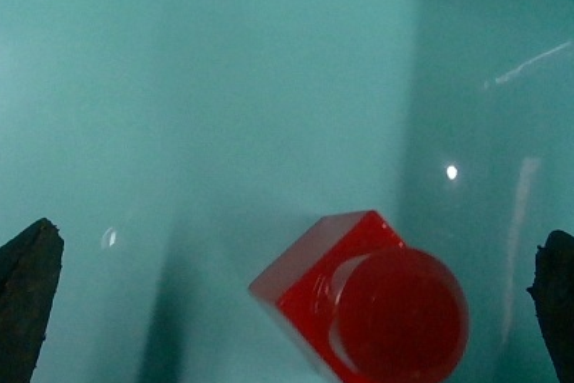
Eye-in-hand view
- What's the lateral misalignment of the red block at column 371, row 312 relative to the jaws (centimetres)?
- Right 1.5 cm.
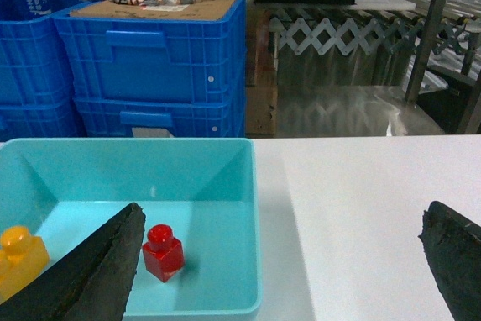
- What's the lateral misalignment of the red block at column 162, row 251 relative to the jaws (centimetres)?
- Left 10.1 cm.
